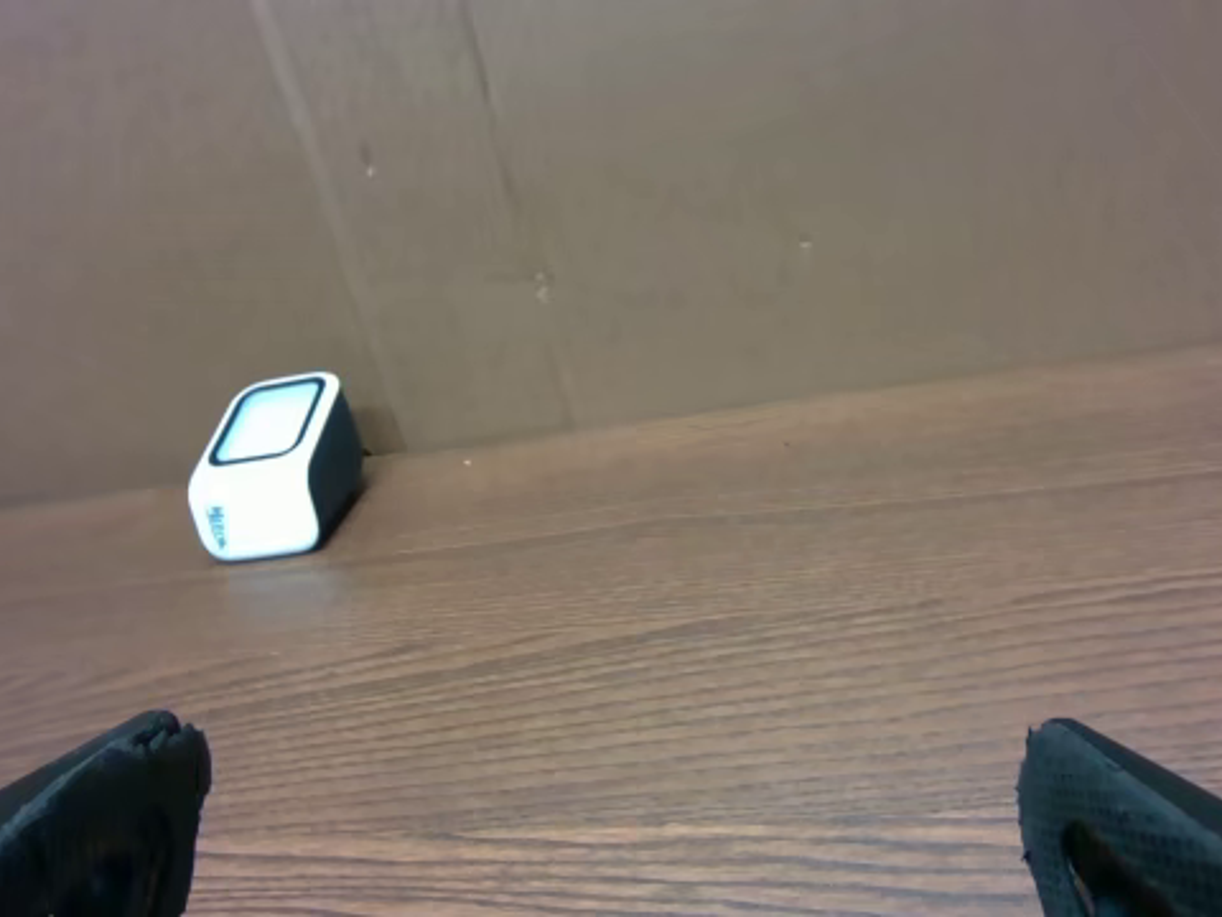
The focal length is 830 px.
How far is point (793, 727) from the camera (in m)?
0.335
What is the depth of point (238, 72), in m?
0.575
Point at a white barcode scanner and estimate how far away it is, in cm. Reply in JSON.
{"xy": [276, 482], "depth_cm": 54.3}
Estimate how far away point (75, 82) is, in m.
0.596
